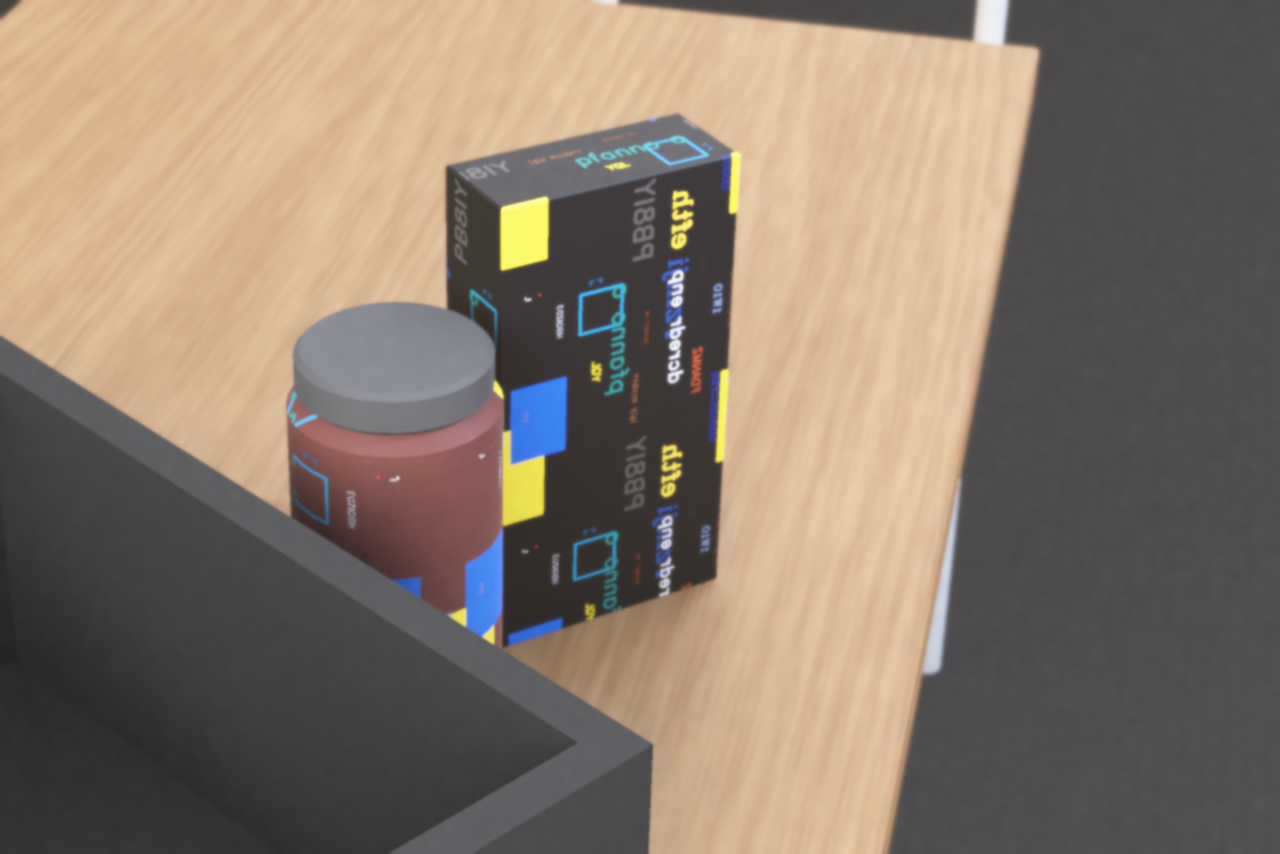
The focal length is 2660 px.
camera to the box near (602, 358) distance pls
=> 894 millimetres.
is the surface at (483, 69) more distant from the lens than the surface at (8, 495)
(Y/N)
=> Y.
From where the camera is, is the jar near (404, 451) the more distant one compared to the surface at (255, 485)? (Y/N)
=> N.
